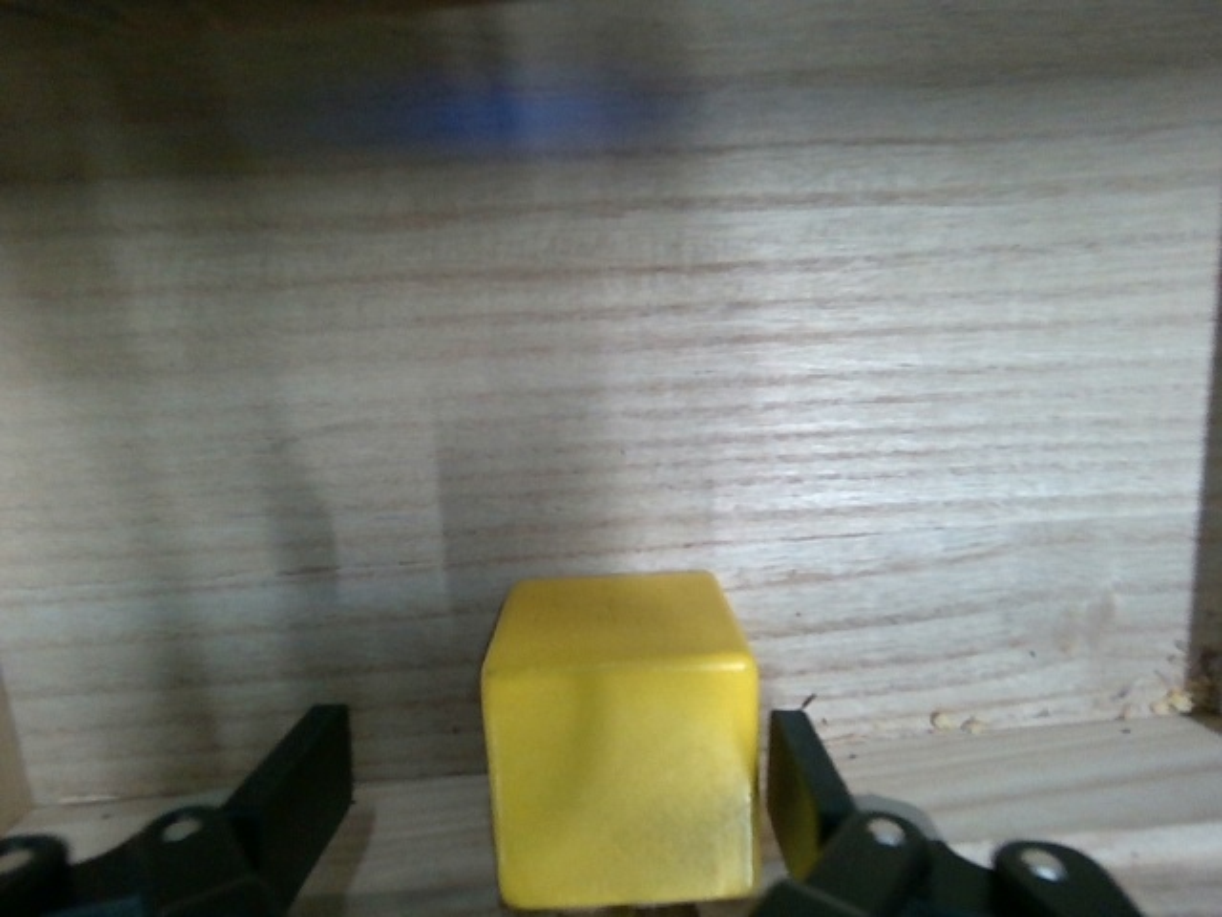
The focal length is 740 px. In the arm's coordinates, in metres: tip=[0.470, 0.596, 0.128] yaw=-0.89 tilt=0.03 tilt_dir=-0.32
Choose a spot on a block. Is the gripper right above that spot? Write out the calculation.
Block: at (621, 734)
Spot straight below the gripper: (567, 730)
Offset right in the picture: about 0.011 m
Offset up in the picture: about 0.013 m
Picture right, in the arm's axes = (cos(yaw), sin(yaw)) = (cos(-0.89), sin(-0.89)) = (0.629, -0.777)
Picture up, in the arm's axes = (-sin(yaw), cos(yaw)) = (0.777, 0.629)
Move = offset right * picture right + offset up * picture up = 0.011 * (0.629, -0.777) + 0.013 * (0.777, 0.629) = (0.017, 0.000) m
New position = tip + move = (0.470, 0.596) + (0.017, 0.000) = (0.487, 0.596) m
Distance to move = sqrt(0.017^2 + 0.000^2) = 0.017 m
Lined up (within 0.02 m)? 0.017 < 0.02, so yes
